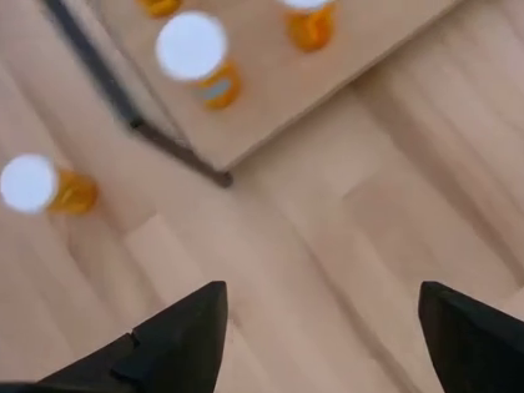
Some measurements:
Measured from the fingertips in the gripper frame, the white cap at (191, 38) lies 75 millimetres to the left, 78 millimetres up and 191 millimetres forward.
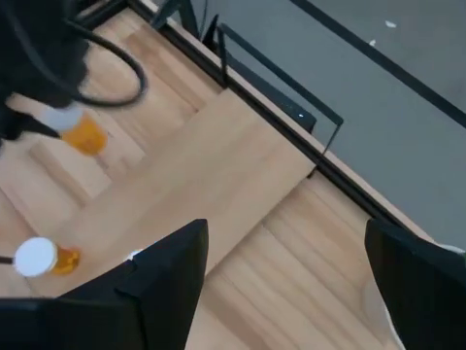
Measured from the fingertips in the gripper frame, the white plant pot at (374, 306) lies 139 millimetres to the right, 252 millimetres down and 235 millimetres forward.
